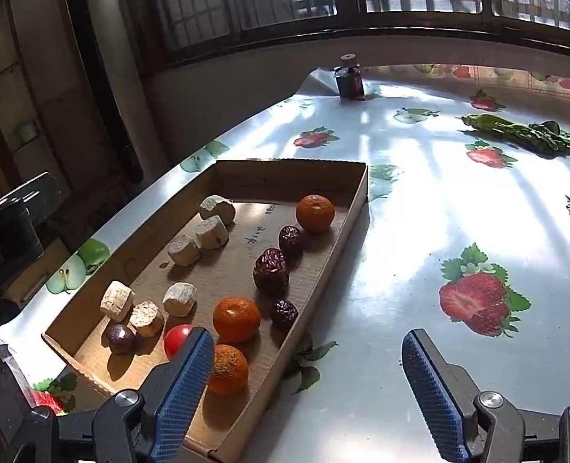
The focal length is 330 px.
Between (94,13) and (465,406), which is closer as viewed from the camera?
(465,406)

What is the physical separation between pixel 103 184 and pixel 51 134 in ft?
1.919

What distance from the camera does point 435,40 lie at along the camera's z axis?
1.012m

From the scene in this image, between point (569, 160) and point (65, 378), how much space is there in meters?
0.655

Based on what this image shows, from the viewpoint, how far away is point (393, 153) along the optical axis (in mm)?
413

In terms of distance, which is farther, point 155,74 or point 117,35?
point 155,74

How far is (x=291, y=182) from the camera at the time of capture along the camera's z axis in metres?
0.372

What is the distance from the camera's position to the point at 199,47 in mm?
1675

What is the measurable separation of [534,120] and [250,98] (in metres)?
1.389

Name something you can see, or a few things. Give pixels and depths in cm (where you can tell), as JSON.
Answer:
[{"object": "glossy fruit-print cloth", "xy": [498, 208], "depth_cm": 28.2}, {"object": "shallow cardboard tray", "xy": [337, 240]}, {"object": "red tomato", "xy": [177, 338]}, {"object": "dark purple fruit", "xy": [120, 338], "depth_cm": 22.4}, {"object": "dark bottle", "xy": [347, 80], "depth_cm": 64.4}]

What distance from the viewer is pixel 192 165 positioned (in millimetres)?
467

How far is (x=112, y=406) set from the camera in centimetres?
6.8

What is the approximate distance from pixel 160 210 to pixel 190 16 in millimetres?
1862

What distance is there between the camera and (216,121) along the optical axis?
5.828 ft

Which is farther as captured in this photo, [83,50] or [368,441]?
[83,50]

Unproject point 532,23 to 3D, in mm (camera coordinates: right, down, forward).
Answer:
(957, -850, 817)

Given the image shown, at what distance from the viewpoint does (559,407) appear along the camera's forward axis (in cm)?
12.4

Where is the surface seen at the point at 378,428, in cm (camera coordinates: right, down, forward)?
(5.2, 11.2, 15.7)
